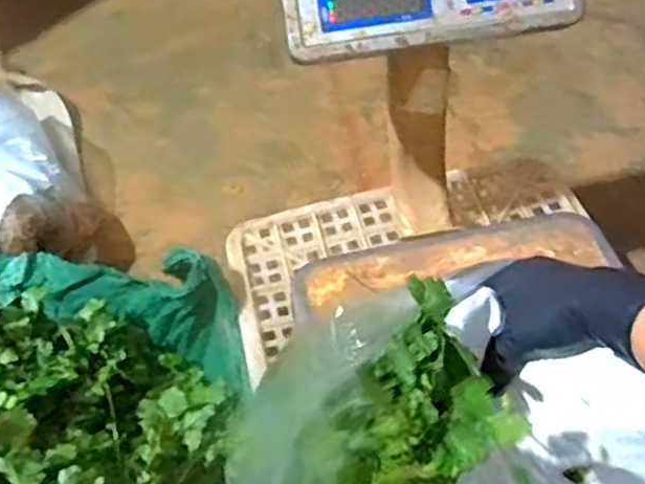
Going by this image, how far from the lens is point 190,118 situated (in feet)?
4.337

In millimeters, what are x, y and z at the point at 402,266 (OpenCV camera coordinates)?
(75, 22, 688)

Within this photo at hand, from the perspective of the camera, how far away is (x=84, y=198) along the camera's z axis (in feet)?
3.870

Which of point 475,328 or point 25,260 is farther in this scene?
point 25,260

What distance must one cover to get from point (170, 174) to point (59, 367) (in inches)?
21.79

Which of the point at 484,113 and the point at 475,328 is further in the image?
the point at 484,113

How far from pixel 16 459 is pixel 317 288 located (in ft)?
0.944

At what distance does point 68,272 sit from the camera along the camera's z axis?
0.873m

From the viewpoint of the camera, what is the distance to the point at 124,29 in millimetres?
1612

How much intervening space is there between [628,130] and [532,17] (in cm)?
72.5

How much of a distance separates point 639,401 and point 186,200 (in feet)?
2.718

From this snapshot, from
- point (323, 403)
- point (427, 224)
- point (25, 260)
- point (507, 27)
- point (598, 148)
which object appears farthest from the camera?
point (598, 148)

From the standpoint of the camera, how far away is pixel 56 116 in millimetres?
1302

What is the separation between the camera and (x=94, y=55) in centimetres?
158.8

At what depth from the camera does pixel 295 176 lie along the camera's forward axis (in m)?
1.166

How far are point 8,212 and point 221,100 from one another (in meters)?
0.506

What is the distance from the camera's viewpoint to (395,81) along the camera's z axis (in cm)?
69.4

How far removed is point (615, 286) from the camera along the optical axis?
16.68 inches

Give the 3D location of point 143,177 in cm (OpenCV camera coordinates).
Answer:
(-29.1, -10.6, 120.1)

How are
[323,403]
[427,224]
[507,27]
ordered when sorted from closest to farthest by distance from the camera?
[323,403], [507,27], [427,224]

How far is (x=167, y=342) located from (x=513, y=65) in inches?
32.38

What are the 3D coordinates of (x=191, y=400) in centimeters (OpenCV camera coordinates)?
(-13.5, 16.3, 76.7)
